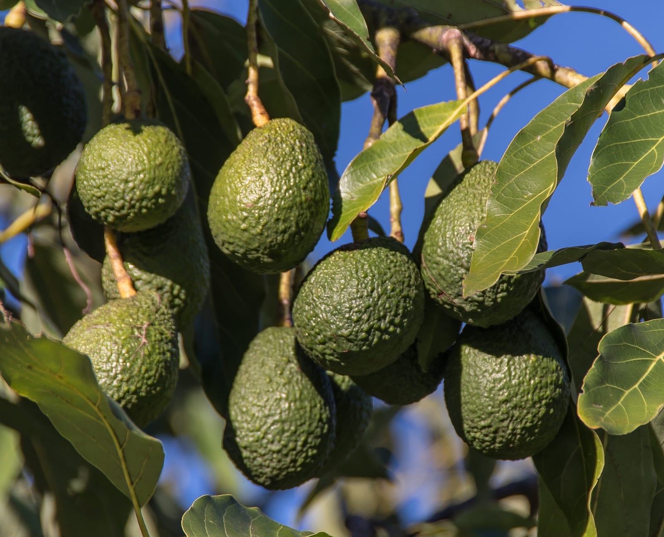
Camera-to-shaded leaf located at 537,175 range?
The distance between the lens and the shaded leaf located at 537,175 is 62.6 centimetres.
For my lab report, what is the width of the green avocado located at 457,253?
For the green avocado located at 457,253, the width is 7.2 centimetres.
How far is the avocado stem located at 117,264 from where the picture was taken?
In this image, the depth of the avocado stem located at 117,264 is roughly 69.5 centimetres.
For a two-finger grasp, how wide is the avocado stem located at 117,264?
The width across the avocado stem located at 117,264 works out to 0.8 centimetres.
